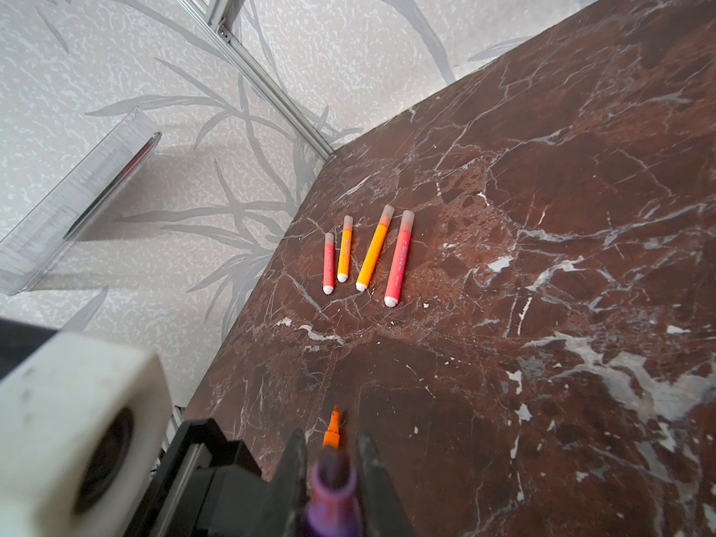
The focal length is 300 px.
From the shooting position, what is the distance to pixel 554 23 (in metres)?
0.476

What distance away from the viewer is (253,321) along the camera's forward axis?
591mm

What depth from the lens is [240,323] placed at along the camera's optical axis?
2.060 feet

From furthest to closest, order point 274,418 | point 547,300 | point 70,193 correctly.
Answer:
point 70,193 > point 274,418 > point 547,300

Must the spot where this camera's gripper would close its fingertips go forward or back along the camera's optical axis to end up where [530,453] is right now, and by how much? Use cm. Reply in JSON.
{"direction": "forward", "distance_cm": 11.1}

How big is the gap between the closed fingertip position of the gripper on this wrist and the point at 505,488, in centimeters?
17.0

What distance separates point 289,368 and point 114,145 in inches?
18.53

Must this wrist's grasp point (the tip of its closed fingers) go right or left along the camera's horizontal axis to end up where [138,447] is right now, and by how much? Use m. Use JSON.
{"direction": "left", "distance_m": 0.036}

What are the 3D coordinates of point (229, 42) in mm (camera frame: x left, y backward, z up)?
(310, -694, 504)

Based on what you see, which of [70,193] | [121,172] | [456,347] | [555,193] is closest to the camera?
[456,347]

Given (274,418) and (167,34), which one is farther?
(167,34)

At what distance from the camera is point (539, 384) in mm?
223

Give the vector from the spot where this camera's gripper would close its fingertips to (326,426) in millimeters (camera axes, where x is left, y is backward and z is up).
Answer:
(24, -228, -108)

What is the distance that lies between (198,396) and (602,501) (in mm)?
619

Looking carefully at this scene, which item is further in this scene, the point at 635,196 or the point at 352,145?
the point at 352,145

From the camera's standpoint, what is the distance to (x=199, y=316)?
0.668 meters

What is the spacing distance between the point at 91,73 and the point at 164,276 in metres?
0.397

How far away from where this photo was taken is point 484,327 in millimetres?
270

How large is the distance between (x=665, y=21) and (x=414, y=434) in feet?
1.418

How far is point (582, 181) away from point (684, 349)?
0.496 feet

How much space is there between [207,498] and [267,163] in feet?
2.569

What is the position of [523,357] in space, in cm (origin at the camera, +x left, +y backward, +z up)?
(-12.1, -23.8, -6.2)

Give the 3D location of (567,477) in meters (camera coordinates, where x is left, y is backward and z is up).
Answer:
(-0.120, -0.188, -0.113)

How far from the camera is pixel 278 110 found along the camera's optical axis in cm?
80.1

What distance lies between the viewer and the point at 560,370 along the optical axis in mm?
219

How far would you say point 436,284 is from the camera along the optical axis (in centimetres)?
33.0

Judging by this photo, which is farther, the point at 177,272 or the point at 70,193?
the point at 177,272
